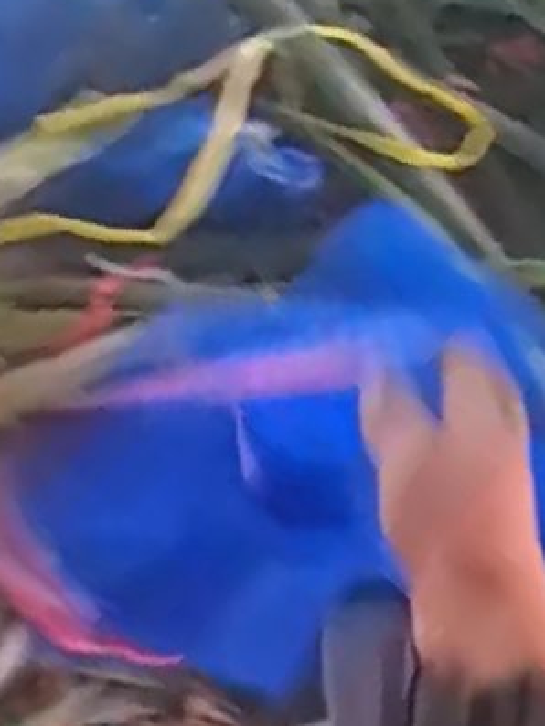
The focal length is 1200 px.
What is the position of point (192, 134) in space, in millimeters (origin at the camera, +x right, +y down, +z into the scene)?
(-53, -153, 815)

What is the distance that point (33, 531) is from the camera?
25.71 inches

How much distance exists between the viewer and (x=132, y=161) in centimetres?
80.9

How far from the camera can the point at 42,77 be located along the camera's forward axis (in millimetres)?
880

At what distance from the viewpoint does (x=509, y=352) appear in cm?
74.6

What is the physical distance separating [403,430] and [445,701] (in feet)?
0.41

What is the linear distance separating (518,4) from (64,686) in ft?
1.93

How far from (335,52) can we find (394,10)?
10.4cm

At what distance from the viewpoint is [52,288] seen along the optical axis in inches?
30.60

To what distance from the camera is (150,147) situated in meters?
0.82

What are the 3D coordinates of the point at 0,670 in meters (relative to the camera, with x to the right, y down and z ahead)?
(-0.151, 0.171, 0.667)

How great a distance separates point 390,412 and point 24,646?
0.30 meters

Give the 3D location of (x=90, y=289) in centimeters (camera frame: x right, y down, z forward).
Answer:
(-11.7, -4.7, 77.6)

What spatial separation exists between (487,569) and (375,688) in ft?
0.19

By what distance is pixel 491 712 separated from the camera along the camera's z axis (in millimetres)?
373

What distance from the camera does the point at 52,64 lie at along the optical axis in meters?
0.88

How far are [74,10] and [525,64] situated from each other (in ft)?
1.10

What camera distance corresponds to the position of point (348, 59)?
840mm
